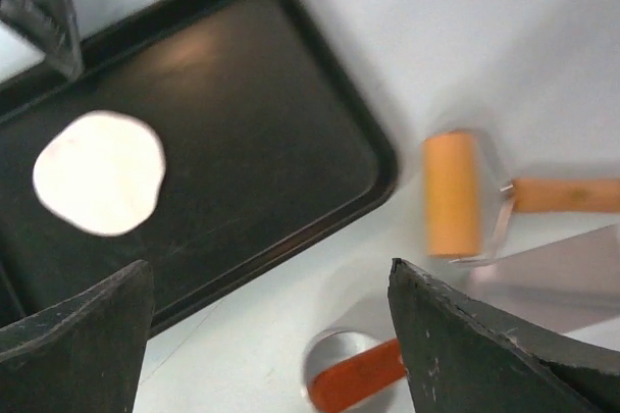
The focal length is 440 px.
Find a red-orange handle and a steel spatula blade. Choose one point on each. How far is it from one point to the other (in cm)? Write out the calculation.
Red-orange handle: pixel (357, 376), depth ≈ 25.9 cm
Steel spatula blade: pixel (562, 277), depth ≈ 35.8 cm
Offset in the image plane ≈ 19.4 cm
Depth offset = 35.8 − 25.9 = 9.9 cm
Distance = √(offset in the image plane² + depth offset²) = √(19.4² + 9.9²) = 21.8 cm
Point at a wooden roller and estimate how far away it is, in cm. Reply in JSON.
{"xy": [453, 193], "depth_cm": 33.1}
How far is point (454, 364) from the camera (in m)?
0.10
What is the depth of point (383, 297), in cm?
35.7
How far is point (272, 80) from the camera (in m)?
0.38
